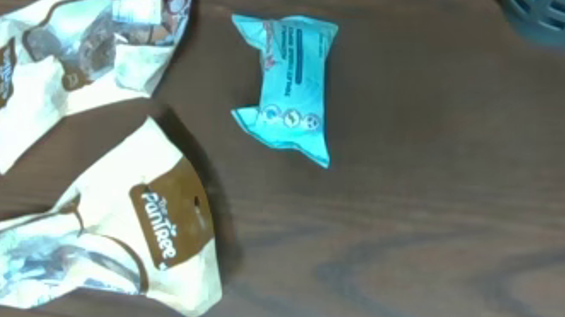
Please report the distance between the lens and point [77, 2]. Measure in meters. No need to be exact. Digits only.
0.47
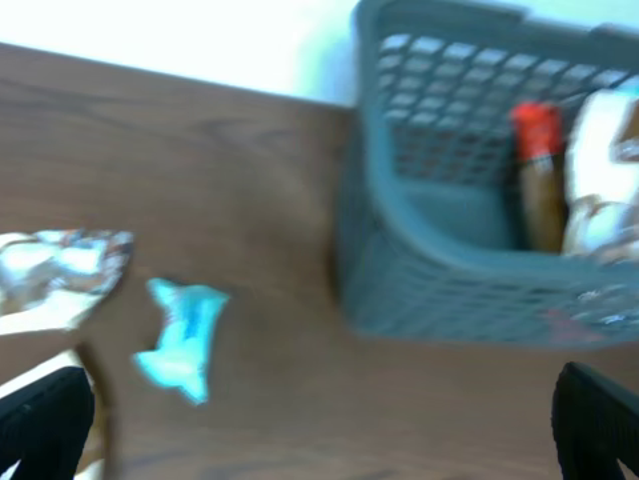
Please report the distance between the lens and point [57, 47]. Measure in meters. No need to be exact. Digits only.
0.63
